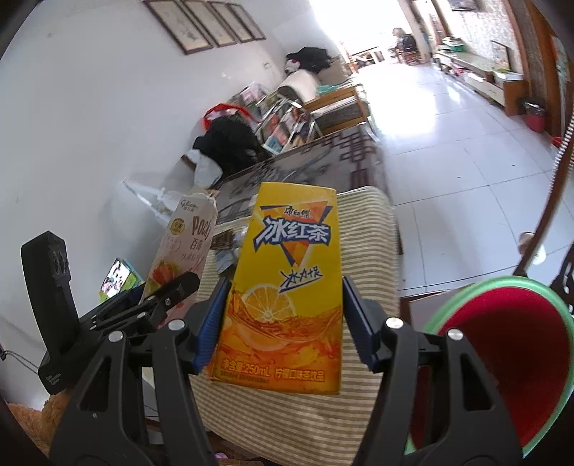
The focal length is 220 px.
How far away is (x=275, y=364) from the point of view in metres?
0.083

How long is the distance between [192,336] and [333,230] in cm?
9.2

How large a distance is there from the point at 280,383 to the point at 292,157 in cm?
75.3

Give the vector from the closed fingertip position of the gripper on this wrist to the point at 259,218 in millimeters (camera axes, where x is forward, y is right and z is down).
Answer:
(1, -16, -40)

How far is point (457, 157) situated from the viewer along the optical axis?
1.222 metres

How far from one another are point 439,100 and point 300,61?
6.703 ft

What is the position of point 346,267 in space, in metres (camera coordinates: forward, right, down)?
(0.352, 0.101, 0.071)

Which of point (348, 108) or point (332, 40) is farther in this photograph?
point (332, 40)

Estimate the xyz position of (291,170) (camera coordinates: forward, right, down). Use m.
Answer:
(0.701, 0.020, -0.178)

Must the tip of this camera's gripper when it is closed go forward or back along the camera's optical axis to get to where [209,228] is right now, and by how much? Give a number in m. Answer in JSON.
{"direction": "forward", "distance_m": 0.048}

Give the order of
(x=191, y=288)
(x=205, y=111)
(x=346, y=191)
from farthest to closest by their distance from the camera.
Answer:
(x=205, y=111)
(x=346, y=191)
(x=191, y=288)

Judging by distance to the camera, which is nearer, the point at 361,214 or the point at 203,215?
the point at 203,215

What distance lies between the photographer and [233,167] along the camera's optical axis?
3.482 feet

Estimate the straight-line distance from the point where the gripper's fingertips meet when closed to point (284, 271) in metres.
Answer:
0.024

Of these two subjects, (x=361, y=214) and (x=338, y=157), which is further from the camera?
(x=338, y=157)

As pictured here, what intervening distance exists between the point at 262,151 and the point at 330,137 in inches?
22.30

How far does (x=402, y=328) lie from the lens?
70 millimetres

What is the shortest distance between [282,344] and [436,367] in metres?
0.067

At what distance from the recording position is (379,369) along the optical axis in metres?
0.063

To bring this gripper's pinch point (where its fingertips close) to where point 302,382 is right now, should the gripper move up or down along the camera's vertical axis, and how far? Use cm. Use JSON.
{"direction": "down", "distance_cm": 3.1}

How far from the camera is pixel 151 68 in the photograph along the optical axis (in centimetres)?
89.1

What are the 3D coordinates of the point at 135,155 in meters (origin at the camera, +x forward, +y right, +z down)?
(0.826, -0.699, -0.326)

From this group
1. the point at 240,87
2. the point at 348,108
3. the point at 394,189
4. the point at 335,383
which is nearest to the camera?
the point at 335,383

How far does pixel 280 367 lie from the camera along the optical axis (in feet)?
0.268

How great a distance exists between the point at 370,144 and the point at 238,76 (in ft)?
5.537

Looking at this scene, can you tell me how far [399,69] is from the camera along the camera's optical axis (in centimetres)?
322.3

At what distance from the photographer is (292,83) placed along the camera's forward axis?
190.1 cm
